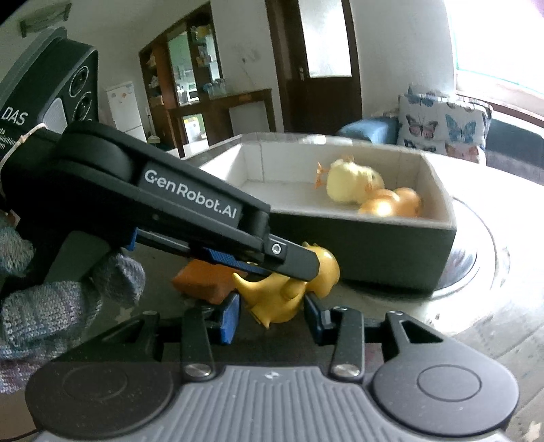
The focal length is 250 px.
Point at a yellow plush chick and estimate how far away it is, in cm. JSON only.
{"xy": [350, 181], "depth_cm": 29.4}
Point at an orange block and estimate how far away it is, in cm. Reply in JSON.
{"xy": [201, 279], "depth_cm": 21.6}
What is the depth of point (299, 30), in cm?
189.4
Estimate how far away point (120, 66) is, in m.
3.03
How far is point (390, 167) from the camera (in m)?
0.32
